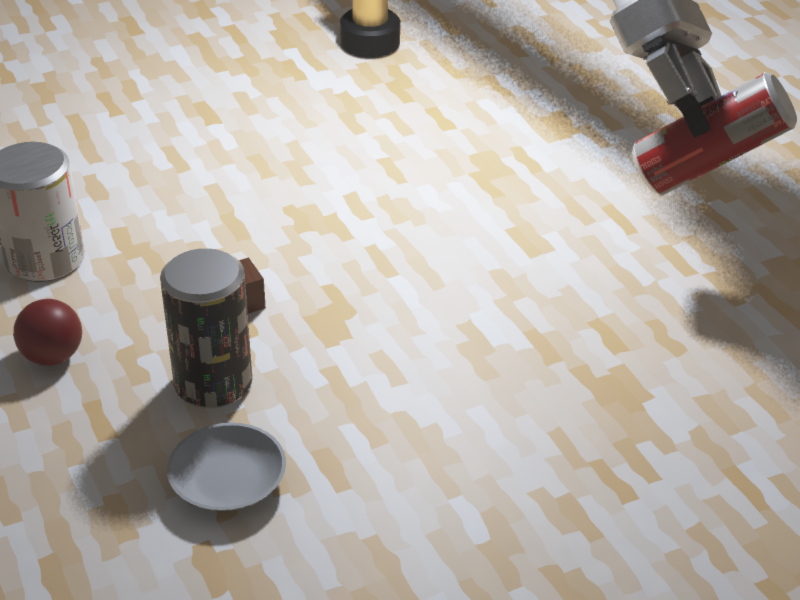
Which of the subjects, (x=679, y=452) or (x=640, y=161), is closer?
(x=679, y=452)

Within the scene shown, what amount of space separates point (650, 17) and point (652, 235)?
0.832 ft

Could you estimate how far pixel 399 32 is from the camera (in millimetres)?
1555

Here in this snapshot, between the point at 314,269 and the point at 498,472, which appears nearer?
the point at 498,472

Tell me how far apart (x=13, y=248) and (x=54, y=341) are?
0.14 metres

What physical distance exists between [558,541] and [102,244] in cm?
53.9

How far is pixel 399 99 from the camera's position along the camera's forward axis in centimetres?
148.2

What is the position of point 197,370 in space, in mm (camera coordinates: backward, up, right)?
(-1074, -57, -163)

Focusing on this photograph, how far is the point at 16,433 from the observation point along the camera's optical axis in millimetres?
1079

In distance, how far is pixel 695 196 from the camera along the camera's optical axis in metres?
1.35

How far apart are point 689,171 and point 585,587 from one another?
15.10 inches

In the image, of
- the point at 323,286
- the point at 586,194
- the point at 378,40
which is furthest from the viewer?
the point at 378,40

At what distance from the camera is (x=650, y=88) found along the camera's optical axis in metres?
1.51

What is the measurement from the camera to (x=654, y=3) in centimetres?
111.3

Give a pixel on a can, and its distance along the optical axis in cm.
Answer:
(725,139), 112.3 cm

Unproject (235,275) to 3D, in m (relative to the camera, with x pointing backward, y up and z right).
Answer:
(-1.046, 0.019, -0.129)

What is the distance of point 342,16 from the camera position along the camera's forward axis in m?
1.56

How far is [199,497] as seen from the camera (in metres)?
1.02

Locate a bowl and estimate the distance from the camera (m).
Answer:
(226, 466), 1.050 m
